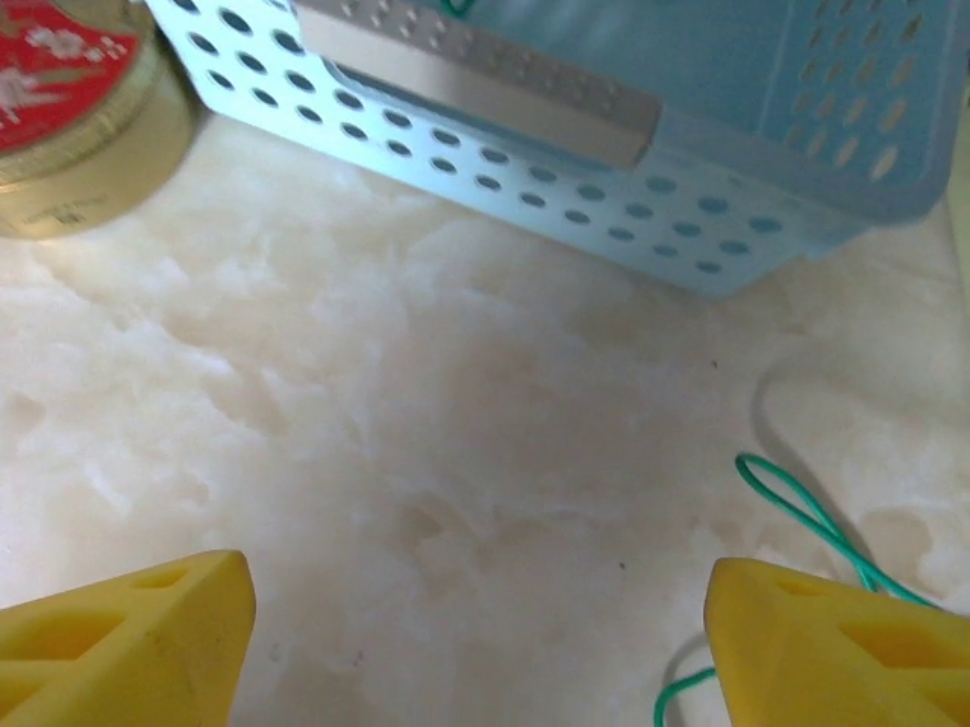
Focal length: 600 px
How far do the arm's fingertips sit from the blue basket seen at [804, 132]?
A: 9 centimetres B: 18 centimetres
B
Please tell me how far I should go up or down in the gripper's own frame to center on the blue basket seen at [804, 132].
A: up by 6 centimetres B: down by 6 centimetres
A
